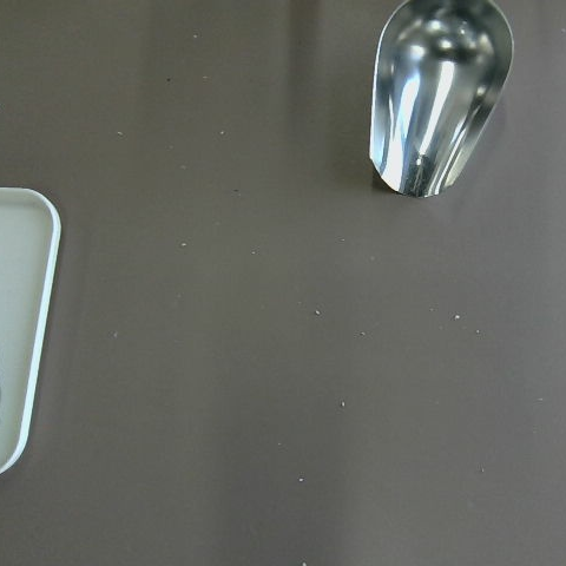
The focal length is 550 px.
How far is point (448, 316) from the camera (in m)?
0.396
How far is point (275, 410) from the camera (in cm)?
39.3
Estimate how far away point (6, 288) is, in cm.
42.5
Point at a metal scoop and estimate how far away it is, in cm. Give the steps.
Position in the image: (446, 50)
Edges: (374, 89), (496, 103)
Size in the image = √((496 - 374)² + (103 - 89)²) = 123 px
Actual size ≈ 8.9 cm
Depth = focal length × actual size / size in the image = 550 × 8.9 / 123 = 39.8 cm
